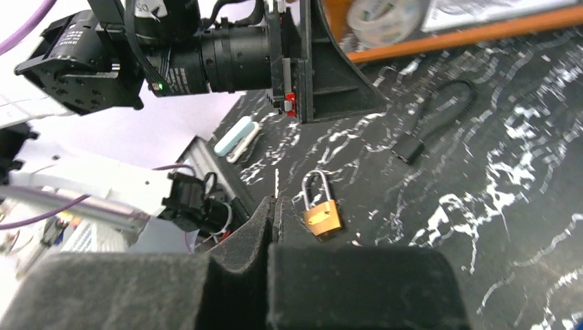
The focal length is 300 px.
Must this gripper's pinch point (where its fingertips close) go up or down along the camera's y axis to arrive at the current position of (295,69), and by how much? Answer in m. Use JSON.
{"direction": "up", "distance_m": 0.101}

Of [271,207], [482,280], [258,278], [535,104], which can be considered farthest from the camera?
[535,104]

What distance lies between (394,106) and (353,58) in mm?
128

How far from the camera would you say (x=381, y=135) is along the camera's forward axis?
1.504ft

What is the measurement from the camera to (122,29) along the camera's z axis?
22.1cm

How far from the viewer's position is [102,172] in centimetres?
43.5

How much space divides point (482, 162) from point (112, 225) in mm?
850

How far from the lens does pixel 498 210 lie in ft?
1.058

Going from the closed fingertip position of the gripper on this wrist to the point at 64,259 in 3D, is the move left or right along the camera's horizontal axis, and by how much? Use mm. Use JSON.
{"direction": "left", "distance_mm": 18}

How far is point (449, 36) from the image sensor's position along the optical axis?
1.396ft

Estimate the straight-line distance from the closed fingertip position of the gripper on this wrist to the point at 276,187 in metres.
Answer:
0.404

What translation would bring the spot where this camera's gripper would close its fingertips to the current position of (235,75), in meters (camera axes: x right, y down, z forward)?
(-0.041, -0.097, 0.107)

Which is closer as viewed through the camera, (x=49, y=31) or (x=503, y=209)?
(x=49, y=31)

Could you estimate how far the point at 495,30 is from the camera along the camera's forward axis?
38.7 cm

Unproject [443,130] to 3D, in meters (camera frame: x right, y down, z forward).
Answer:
(0.204, -0.050, 0.399)

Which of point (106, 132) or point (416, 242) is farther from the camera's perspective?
point (106, 132)

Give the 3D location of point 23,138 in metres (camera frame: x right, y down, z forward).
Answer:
(-0.352, -0.039, 0.387)

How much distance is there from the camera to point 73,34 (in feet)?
0.779

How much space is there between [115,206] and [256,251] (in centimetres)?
85.7

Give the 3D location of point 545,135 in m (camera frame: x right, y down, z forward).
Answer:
(0.279, -0.036, 0.325)

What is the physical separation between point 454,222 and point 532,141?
12.3 cm

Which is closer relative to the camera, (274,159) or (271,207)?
(271,207)

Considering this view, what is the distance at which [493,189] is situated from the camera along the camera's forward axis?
0.334 metres

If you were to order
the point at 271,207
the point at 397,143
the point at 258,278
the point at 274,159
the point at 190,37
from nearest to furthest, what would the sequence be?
the point at 258,278, the point at 271,207, the point at 190,37, the point at 397,143, the point at 274,159

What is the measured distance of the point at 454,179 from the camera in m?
0.364

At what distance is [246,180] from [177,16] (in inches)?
16.95

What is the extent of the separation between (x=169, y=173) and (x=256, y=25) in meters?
0.321
